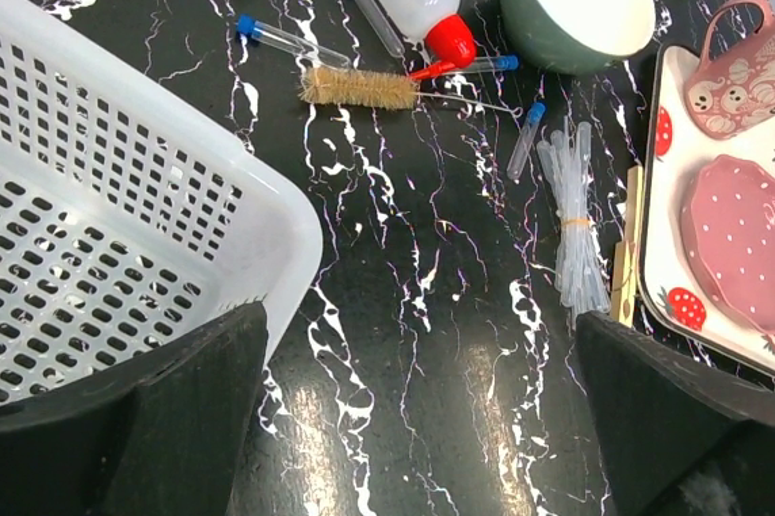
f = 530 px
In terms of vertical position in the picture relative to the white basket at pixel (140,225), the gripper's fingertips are further down.
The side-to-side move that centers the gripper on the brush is 0.029 metres to the left.
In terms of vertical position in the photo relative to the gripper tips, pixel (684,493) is further down.
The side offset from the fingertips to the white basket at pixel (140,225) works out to 0.171 metres to the left.
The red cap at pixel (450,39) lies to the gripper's right.
